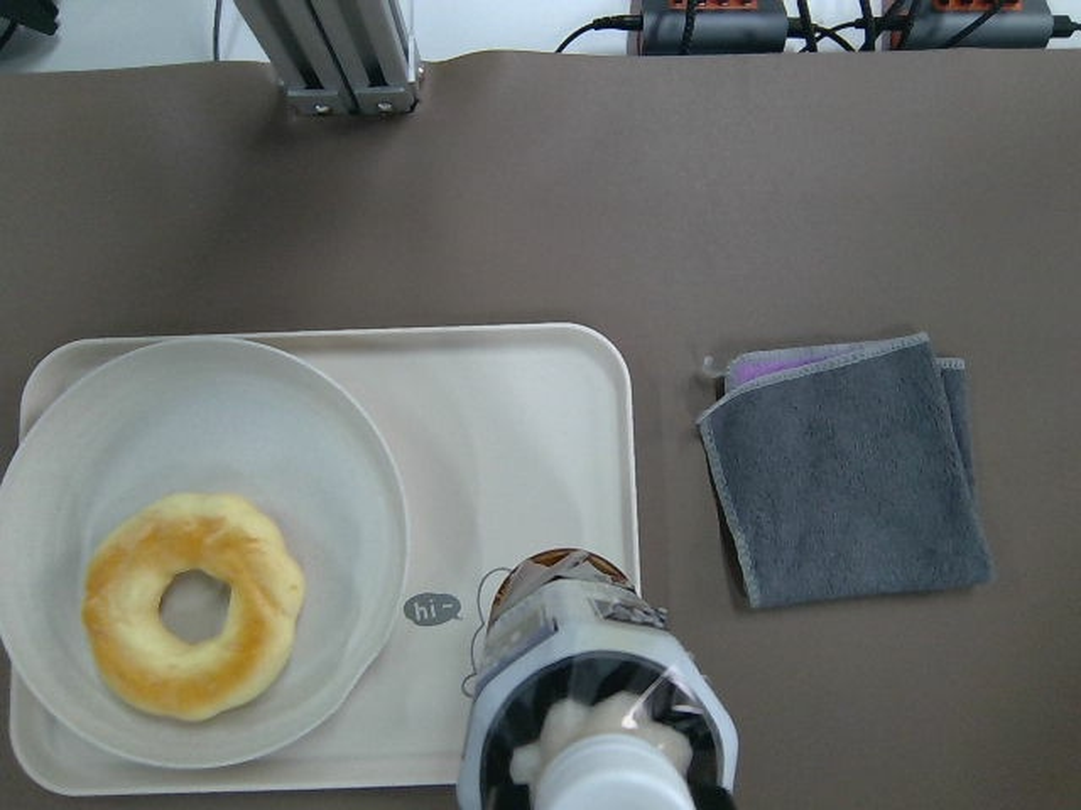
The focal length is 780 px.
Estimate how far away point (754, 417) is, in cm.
39.4
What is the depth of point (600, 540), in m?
0.396
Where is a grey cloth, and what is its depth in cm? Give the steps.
Pixel: (838, 446)
Endpoints: (717, 487), (970, 456)
Span in pixels = sqrt((970 - 717)**2 + (487 - 456)**2) = 255 px
Real span ~ 13.0 cm
Distance = focal length * real span / span in pixels = 780 * 13.0 / 255 = 39.8 cm
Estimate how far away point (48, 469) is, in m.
0.382
